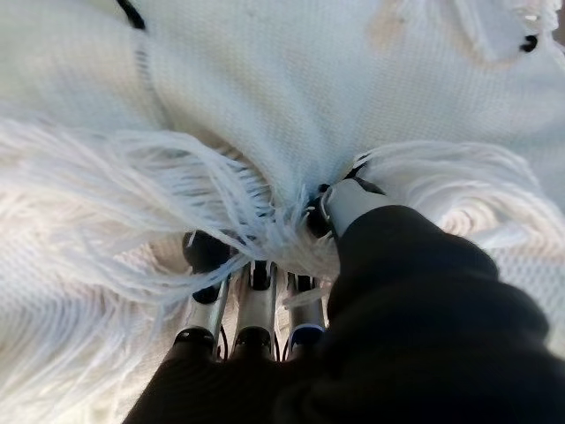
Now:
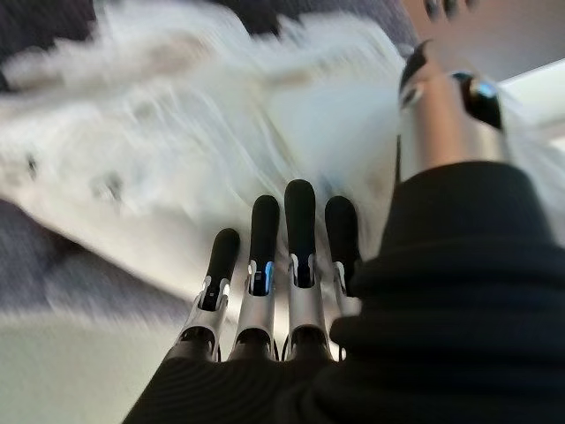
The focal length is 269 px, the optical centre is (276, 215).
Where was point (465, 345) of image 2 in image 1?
on the gripper
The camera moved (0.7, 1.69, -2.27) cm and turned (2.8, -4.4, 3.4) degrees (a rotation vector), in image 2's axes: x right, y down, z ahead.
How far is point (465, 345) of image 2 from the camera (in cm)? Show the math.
In image 1: it moves with the camera, so can't triangulate
Depth ≈ 4.0 cm
